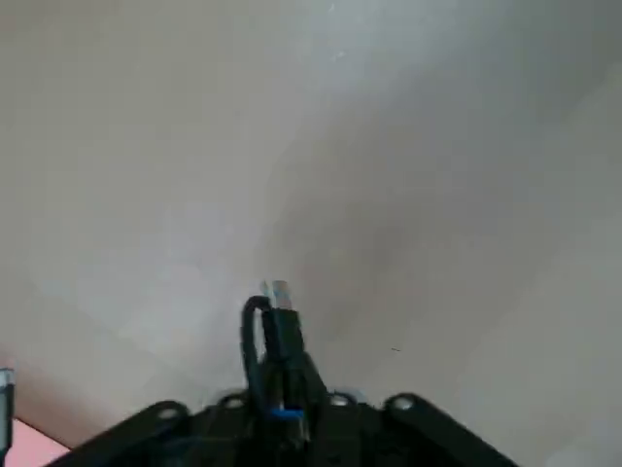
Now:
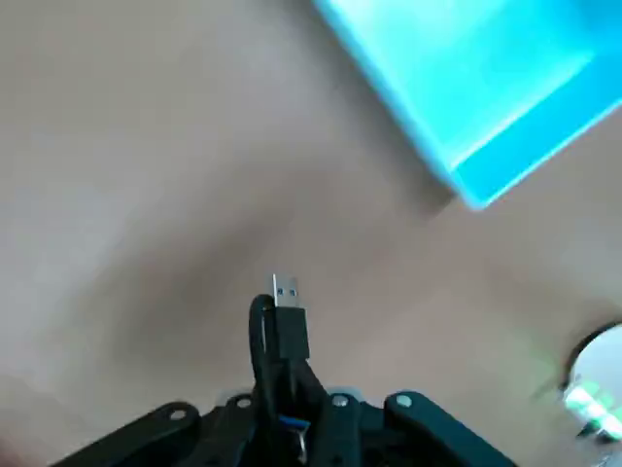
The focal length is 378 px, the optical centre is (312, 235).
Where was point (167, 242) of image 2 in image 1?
[289, 115]
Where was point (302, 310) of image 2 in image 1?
moved
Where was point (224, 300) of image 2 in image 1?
[376, 185]
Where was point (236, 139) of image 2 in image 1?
out of view
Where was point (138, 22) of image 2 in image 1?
out of view
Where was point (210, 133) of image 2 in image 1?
out of view
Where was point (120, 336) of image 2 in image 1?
[252, 265]
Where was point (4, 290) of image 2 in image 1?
[115, 227]
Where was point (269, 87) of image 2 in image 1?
out of view
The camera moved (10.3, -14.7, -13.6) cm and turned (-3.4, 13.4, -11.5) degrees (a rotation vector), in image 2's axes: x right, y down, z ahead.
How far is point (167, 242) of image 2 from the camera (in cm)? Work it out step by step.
In image 1: (289, 115)
Lens distortion: small
Corrected for the turn = (289, 115) rotated by (3.4, -13.4, 11.5) degrees = (225, 74)
Parallax in y = 74 - 242 = -168 px
Pixels from centre = 74 - 235 = -161 px
Depth = (focal length * move down - pixels from centre * move ahead) / parallax = (378 * (-14.7) - (-161) * (-13.6)) / (-168) = (-5556.6 - 2189.6) / (-168) = -7746.2 / (-168) = 46.1 cm
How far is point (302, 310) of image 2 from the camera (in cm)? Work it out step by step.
In image 1: it moved, so can't triangulate
Depth ~ 14.3 cm
